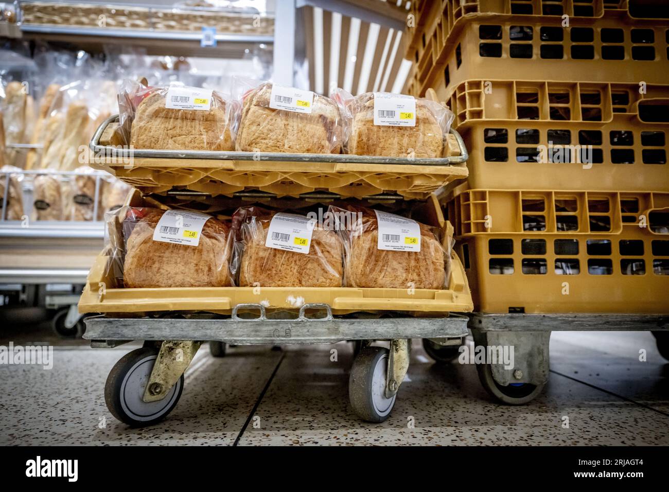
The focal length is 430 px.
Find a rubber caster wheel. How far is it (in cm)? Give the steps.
Location: (134, 389)
Opposite edges: (126, 353), (147, 424)
Size in pixels = √((147 − 126)² + (424 − 353)²) = 74 px
True size ≈ 8.1 cm
Depth = focal length × true size / size in pixels = 430 × 8.1 / 74 = 47.1 cm
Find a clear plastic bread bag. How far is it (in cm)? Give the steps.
Location: (168, 249)
Opposite edges: (106, 240), (229, 256)
Size in pixels = √((229 − 106)² + (256 − 240)²) = 124 px
True size ≈ 14.1 cm
Depth = focal length × true size / size in pixels = 430 × 14.1 / 124 = 48.9 cm
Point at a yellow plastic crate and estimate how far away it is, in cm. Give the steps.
Location: (274, 296)
Opposite edges: (82, 296), (467, 285)
Size in pixels = √((467 − 82)² + (296 − 285)²) = 385 px
True size ≈ 42.3 cm
Depth = focal length × true size / size in pixels = 430 × 42.3 / 385 = 47.2 cm
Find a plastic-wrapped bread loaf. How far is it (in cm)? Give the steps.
Location: (394, 135)
Opposite edges: (348, 124), (445, 135)
Size in pixels = √((445 − 348)² + (135 − 124)²) = 98 px
True size ≈ 11.2 cm
Depth = focal length × true size / size in pixels = 430 × 11.2 / 98 = 49.1 cm
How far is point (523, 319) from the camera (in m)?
0.521
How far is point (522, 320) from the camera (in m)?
0.521
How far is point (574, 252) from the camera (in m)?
0.538
